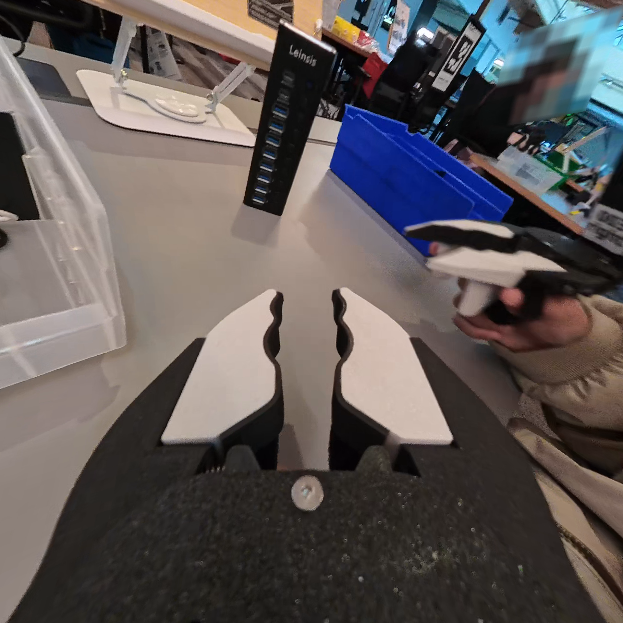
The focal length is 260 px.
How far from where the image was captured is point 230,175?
1.176ft

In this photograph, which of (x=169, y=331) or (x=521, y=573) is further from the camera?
(x=169, y=331)

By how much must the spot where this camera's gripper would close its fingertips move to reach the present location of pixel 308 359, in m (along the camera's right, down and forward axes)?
(-0.001, 0.050, 0.076)

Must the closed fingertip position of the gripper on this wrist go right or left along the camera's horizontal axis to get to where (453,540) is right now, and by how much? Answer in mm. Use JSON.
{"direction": "right", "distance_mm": 25}

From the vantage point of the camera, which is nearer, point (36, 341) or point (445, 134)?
point (36, 341)

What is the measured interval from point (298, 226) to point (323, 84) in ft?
0.474

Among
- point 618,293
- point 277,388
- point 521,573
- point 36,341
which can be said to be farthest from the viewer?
point 618,293

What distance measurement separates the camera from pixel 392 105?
2641 millimetres

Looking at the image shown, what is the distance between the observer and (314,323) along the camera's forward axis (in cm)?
24.8

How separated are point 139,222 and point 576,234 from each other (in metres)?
1.968

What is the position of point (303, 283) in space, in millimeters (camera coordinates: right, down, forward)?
(-8, -30, 277)

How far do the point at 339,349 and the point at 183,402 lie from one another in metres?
0.063

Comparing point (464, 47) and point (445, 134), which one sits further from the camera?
point (445, 134)

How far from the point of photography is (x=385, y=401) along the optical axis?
0.071 meters

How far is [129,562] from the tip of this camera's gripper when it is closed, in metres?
0.116

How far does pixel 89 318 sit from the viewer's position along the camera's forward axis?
0.125m

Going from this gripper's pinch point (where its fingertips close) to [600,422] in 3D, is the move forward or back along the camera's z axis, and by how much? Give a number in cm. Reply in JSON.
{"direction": "forward", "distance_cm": 11.2}

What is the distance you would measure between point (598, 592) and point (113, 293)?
35.2 centimetres

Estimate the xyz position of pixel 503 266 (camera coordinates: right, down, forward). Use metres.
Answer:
(0.137, -0.032, 0.187)

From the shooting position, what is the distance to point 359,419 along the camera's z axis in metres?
0.067

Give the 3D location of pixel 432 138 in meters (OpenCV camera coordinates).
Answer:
(1.920, -2.755, 4.153)

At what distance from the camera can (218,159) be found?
37.4 centimetres

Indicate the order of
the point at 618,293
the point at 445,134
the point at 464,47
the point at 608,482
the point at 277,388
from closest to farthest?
the point at 277,388 → the point at 608,482 → the point at 464,47 → the point at 445,134 → the point at 618,293

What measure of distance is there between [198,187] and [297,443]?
30.2 centimetres

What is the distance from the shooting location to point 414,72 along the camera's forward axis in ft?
7.935

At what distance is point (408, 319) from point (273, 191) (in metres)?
0.221

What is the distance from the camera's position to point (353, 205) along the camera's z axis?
0.448m
